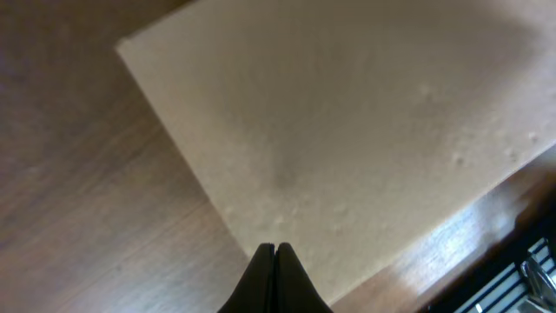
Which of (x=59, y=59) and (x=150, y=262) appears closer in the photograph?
(x=59, y=59)

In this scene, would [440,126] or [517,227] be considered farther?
[517,227]

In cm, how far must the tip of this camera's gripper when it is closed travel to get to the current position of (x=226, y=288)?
18.3

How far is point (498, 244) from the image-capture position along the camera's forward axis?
32.3cm

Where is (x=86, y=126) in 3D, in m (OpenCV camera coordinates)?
(-0.139, -0.022, 0.202)

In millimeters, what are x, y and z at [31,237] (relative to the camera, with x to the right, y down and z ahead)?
(-183, 60, 207)

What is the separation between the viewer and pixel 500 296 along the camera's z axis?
31.4cm

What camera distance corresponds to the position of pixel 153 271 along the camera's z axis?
23.3 centimetres

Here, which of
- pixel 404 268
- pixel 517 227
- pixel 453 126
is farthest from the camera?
pixel 517 227

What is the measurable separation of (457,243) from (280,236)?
0.913 ft

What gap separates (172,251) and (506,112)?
24.0cm

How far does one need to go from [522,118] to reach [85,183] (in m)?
0.27

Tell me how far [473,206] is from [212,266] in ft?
0.91

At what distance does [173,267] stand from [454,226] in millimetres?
287

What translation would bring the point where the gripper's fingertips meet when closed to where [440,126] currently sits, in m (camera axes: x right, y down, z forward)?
(0.071, -0.047, 0.027)

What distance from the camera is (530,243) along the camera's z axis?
0.32 m

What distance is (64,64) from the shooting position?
19.2cm

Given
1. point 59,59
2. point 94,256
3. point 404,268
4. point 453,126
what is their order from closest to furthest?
1. point 453,126
2. point 59,59
3. point 94,256
4. point 404,268

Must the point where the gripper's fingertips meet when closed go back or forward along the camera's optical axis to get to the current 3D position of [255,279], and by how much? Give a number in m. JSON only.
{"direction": "back", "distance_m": 0.028}

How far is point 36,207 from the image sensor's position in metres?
0.20

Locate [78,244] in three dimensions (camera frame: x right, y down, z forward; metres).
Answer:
(-0.154, 0.067, 0.215)

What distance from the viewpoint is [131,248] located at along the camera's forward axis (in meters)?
0.23

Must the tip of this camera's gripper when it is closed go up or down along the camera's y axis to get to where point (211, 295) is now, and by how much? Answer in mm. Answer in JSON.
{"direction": "down", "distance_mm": 89}

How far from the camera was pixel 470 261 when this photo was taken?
0.32 metres

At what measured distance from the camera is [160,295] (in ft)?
0.78

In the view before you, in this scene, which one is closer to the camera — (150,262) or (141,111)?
(141,111)
